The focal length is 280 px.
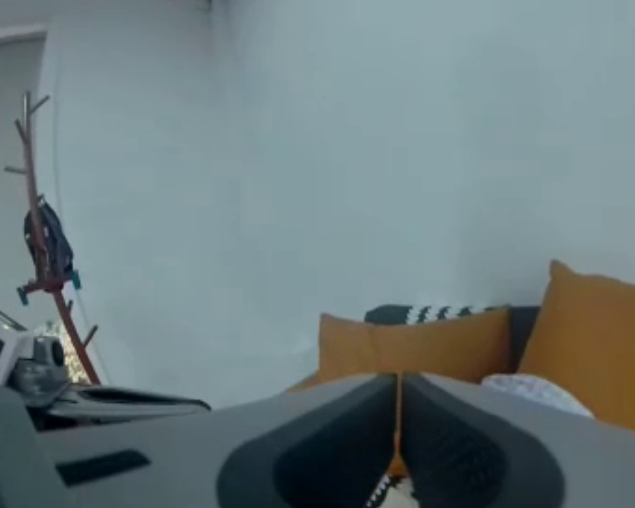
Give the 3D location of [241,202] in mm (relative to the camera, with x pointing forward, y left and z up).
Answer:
(1570, 419, 275)

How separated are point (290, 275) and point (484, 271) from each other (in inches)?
35.73

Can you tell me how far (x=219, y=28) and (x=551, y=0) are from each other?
5.992ft

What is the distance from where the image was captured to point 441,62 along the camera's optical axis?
532mm

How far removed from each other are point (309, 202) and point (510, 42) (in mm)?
834

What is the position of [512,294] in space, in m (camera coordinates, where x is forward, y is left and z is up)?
(0.535, -0.433, -0.099)

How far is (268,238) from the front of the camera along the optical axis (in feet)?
4.644

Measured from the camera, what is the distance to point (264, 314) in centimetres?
159.6

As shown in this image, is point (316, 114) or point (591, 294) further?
point (316, 114)

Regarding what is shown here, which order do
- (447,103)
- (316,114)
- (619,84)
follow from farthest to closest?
(316,114)
(447,103)
(619,84)

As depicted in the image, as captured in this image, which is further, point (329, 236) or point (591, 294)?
point (329, 236)

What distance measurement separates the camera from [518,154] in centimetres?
45.1

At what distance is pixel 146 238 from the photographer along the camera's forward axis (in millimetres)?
1374

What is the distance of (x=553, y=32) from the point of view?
319 millimetres

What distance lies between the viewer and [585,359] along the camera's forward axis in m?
0.278

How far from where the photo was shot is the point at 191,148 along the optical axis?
1500 millimetres

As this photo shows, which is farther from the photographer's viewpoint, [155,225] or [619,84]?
[155,225]

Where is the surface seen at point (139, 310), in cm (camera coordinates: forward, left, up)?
(134.1, 87.5, -27.7)

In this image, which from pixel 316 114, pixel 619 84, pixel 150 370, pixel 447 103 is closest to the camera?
pixel 619 84

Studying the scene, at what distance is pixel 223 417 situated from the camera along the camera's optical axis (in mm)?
73

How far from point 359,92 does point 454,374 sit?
79.2 cm

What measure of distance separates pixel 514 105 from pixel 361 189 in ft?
1.639

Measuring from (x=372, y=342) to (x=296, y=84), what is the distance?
0.959 m
